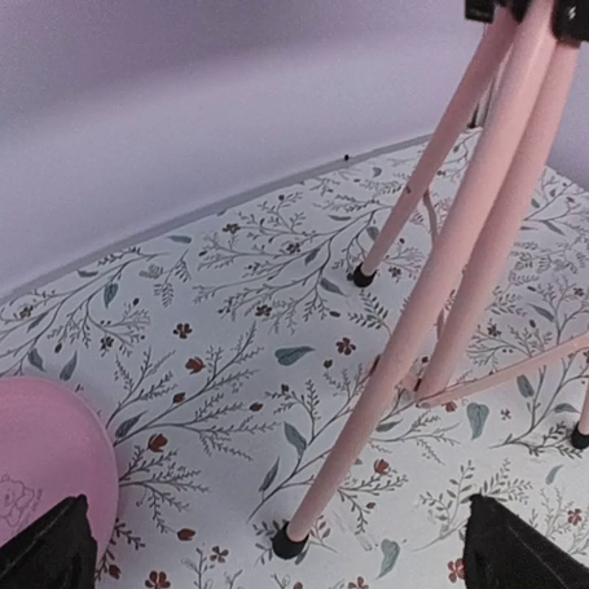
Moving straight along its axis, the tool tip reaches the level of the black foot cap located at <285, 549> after 9.6cm.
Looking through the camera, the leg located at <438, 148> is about 24.2cm away.
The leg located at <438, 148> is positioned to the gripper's right.
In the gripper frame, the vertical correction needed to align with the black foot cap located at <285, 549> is 15.8cm down.
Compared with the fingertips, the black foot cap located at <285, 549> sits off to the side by 0.5cm to the right.
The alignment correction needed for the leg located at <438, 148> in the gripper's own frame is 9.6cm to the right and 6.8cm up.
